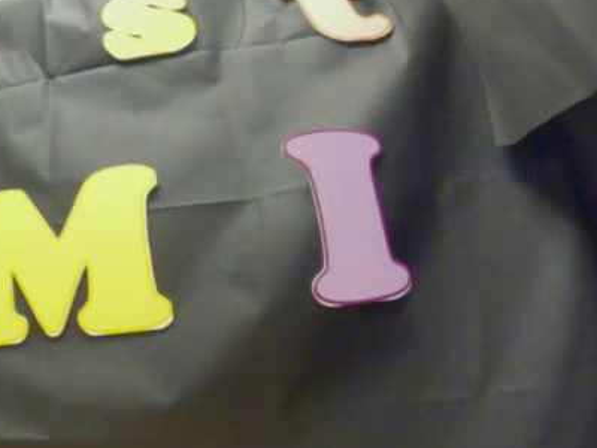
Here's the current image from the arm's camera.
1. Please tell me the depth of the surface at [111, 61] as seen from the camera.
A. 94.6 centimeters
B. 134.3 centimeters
A
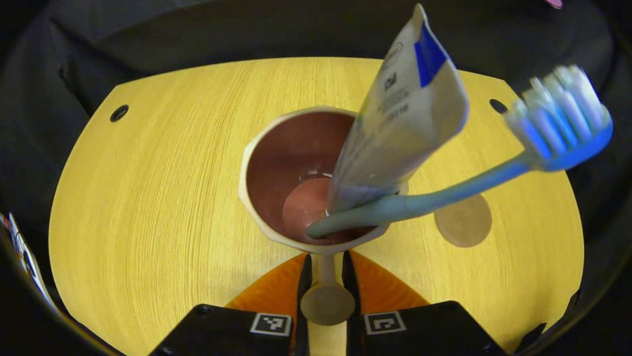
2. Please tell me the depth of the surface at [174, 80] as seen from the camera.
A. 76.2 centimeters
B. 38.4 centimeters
B
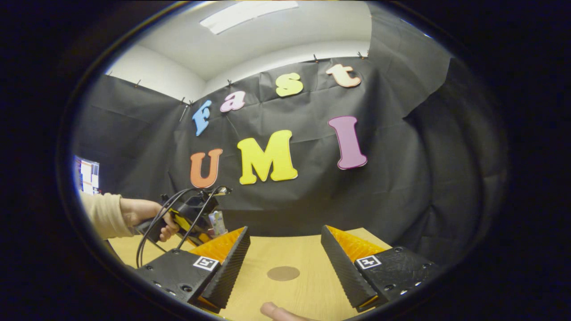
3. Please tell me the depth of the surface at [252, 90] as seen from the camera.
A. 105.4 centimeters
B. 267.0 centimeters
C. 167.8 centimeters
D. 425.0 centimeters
A
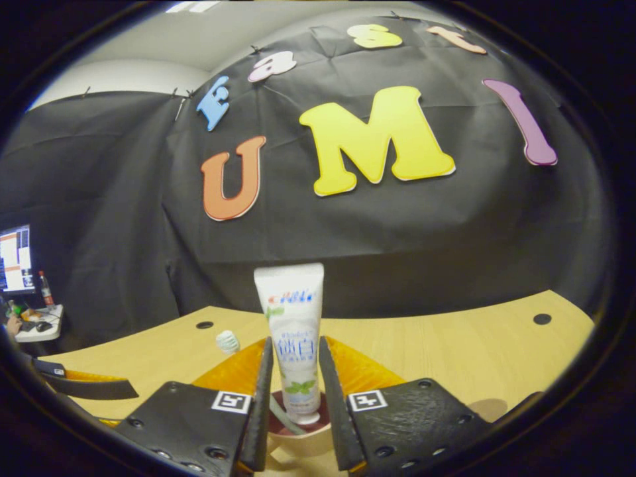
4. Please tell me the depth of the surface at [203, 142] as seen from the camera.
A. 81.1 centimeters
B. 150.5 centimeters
A
